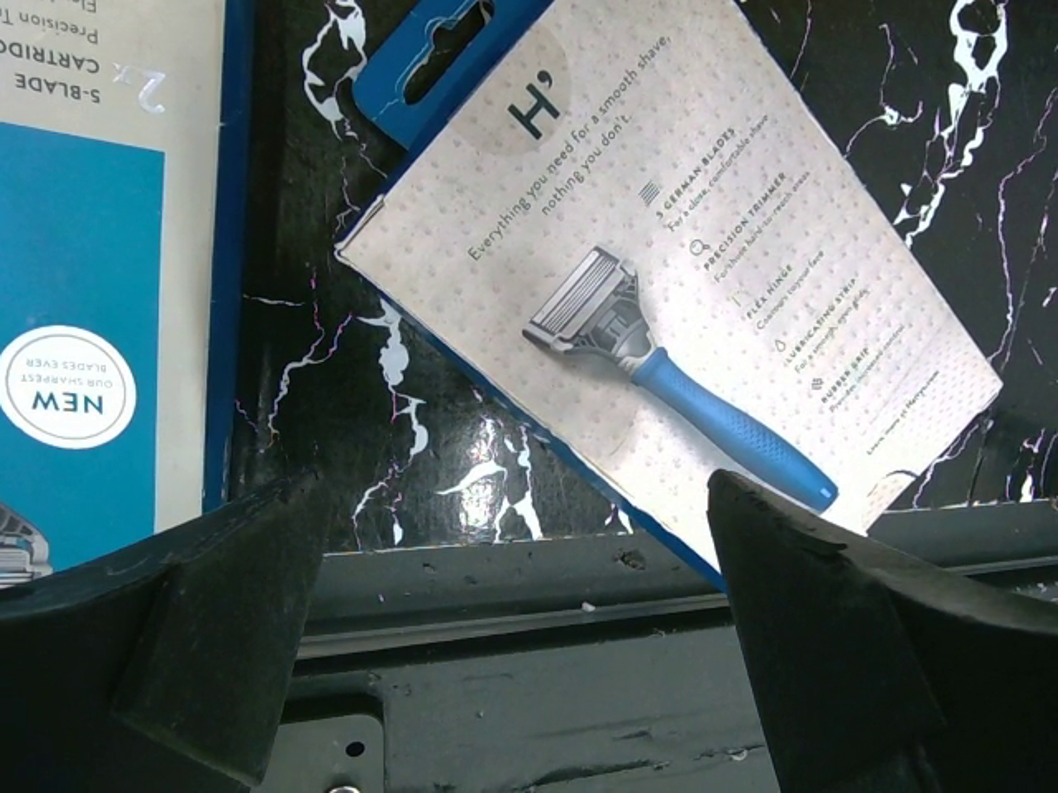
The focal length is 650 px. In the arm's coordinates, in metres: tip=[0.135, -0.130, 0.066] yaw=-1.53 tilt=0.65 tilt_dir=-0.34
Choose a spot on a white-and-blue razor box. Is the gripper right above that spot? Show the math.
White-and-blue razor box: pixel (662, 316)
Where the gripper would land: (474, 415)
Gap right in the picture ≈ 0.044 m
Gap up in the picture ≈ 0.034 m
Picture right, in the arm's axes = (cos(yaw), sin(yaw)) = (cos(-1.53), sin(-1.53)) = (0.041, -0.999)
Picture up, in the arm's axes = (-sin(yaw), cos(yaw)) = (0.999, 0.041)
Move = gap right × picture right + gap up × picture up = 0.044 × (0.041, -0.999) + 0.034 × (0.999, 0.041) = (0.036, -0.043) m
Target = tip + move = (0.135, -0.130) + (0.036, -0.043) = (0.171, -0.173) m
Distance to move = √(0.036² + (-0.043)²) = 0.056 m
Lined up (within 0.02 m)? 0.056 ≥ 0.02, so no
